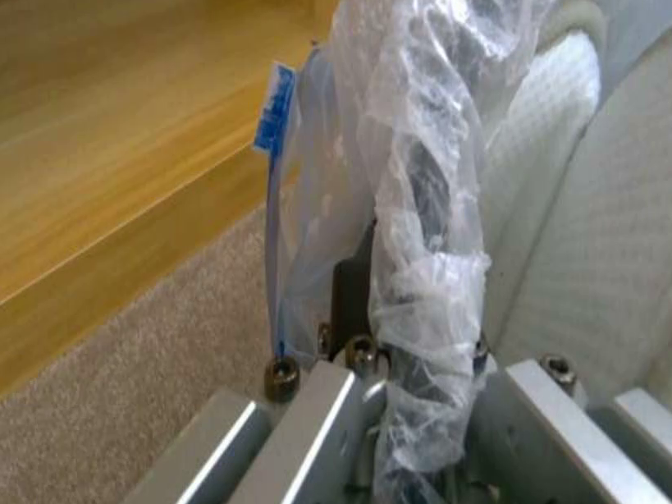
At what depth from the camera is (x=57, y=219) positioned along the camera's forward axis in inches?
13.62

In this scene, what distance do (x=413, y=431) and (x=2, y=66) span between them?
1.650ft

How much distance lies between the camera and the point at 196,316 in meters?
0.427

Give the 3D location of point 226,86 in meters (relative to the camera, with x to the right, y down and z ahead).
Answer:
(-0.125, -0.142, 0.461)

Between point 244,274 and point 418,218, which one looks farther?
point 244,274

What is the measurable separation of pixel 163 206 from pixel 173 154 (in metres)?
0.046

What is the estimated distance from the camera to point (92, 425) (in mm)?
363

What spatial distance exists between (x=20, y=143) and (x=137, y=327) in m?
0.162

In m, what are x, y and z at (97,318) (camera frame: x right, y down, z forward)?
(-0.231, 0.049, 0.393)

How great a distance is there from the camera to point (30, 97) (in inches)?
15.76

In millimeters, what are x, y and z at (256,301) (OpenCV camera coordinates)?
(-87, 41, 447)

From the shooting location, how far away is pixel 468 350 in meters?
0.100

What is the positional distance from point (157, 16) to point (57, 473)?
38.8cm

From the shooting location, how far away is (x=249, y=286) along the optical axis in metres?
0.454

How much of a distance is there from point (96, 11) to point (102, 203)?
0.733 feet

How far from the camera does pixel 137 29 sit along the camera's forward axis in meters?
0.475

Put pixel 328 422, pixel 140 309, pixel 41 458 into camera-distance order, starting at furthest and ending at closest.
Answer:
1. pixel 140 309
2. pixel 41 458
3. pixel 328 422

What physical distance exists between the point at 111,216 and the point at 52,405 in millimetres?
140

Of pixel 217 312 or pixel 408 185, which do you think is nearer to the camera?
pixel 408 185

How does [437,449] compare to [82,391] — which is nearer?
[437,449]

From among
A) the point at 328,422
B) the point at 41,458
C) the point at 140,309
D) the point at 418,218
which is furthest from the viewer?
the point at 140,309

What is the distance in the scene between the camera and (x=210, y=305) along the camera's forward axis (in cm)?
43.4

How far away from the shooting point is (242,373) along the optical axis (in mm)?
409
